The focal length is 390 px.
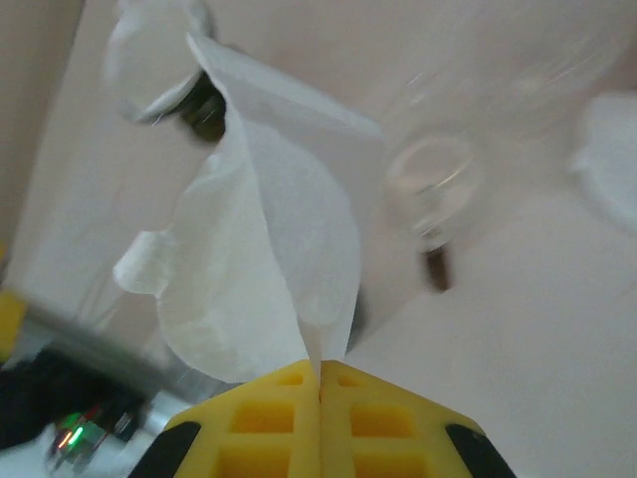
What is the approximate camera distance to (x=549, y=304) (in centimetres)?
33.3

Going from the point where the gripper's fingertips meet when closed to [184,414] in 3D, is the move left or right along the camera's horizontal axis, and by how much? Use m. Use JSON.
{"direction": "left", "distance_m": 0.024}

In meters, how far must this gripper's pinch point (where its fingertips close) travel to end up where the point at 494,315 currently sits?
0.301

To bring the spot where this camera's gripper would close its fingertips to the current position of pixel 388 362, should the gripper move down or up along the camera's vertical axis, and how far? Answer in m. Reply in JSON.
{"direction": "down", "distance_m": 0.086}

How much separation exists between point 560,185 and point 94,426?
0.592 metres

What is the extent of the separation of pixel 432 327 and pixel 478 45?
0.279 m

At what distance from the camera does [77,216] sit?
1.890 feet

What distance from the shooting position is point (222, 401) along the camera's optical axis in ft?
0.229

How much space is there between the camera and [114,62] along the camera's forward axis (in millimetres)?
327

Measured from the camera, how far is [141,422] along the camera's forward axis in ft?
1.576

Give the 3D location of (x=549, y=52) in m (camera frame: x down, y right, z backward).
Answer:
(-0.172, 0.215, -0.357)

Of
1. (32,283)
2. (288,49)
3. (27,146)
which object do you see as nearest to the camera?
(288,49)

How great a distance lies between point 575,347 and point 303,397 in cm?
33.7

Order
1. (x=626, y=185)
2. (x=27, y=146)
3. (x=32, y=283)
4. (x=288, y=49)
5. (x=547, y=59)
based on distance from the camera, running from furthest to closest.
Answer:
(x=27, y=146), (x=32, y=283), (x=288, y=49), (x=547, y=59), (x=626, y=185)

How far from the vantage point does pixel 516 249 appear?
34.8cm

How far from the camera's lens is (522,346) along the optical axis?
1.104ft

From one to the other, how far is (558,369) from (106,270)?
0.541 meters

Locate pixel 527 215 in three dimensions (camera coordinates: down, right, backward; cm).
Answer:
(-2.1, 18.8, -34.8)

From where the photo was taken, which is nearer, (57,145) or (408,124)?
(408,124)

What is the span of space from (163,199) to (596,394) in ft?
1.656

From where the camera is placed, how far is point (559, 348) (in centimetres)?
32.6

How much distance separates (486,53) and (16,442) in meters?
0.625

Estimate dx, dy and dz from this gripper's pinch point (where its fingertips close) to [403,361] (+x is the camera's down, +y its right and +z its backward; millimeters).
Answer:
(84, 82, -279)

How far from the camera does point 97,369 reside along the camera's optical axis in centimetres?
50.9

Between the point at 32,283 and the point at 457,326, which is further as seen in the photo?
the point at 32,283

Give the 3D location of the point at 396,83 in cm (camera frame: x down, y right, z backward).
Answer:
(-16.4, 8.4, -41.1)

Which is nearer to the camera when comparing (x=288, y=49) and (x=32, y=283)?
(x=288, y=49)
